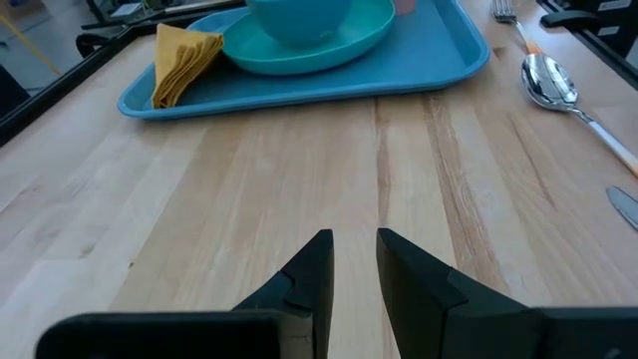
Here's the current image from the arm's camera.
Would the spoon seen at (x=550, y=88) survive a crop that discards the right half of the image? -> no
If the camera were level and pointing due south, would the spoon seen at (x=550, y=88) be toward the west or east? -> west
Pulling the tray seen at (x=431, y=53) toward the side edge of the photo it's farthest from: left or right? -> left
